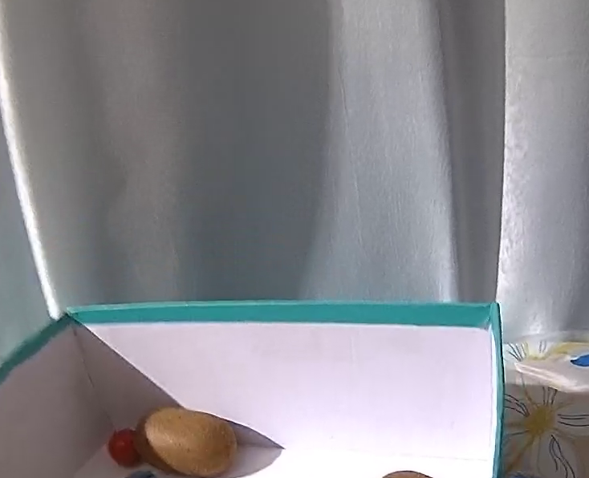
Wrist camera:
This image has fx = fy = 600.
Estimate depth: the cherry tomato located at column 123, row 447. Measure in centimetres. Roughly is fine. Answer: Looks like 38 centimetres.
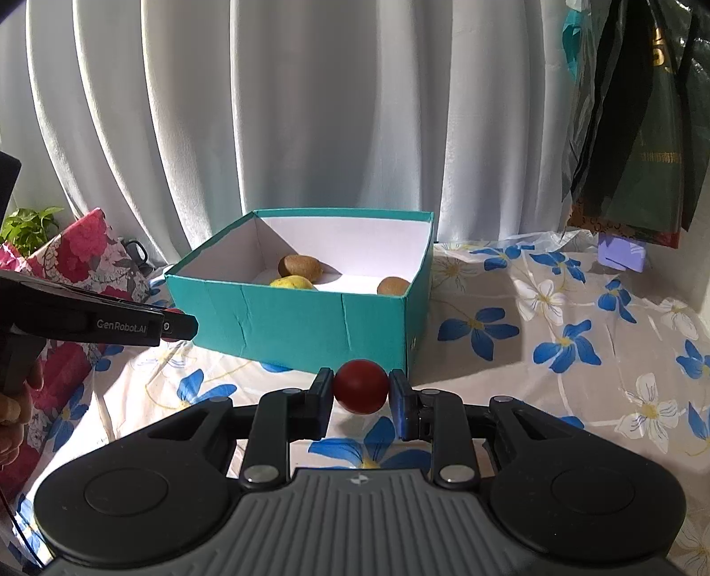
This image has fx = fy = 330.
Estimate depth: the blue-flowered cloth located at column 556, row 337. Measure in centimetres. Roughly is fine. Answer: Looks like 35 centimetres.
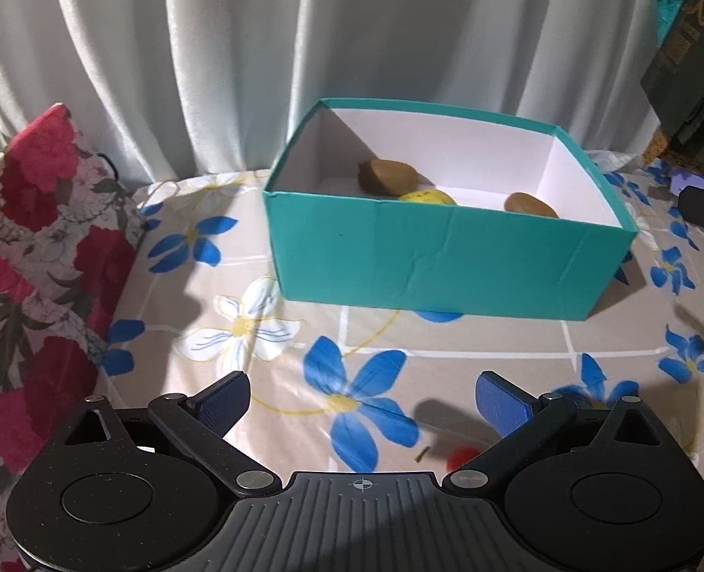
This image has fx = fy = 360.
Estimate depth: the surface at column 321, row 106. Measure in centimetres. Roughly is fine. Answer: Looks like 38 centimetres.
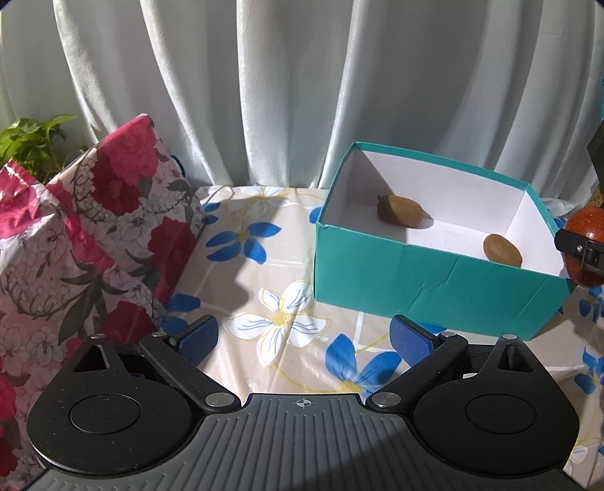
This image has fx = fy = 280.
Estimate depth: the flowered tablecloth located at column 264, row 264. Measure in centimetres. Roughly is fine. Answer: Looks like 36 centimetres.
